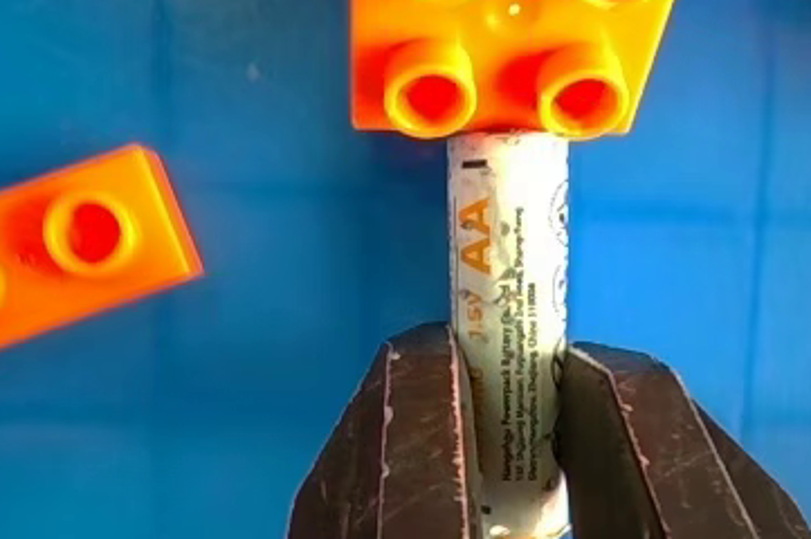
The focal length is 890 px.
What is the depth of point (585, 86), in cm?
9.1
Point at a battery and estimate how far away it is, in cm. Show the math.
Position in the image: (508, 286)
Endpoints: (459, 339), (567, 339)
Apparent span = 567 - 459 = 108 px
Actual span ≈ 1.3 cm
Distance from the camera = focal length * actual span / apparent span = 890 * 1.3 / 108 = 10.7 cm
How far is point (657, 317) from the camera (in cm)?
11.6
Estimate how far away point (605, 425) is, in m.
0.093
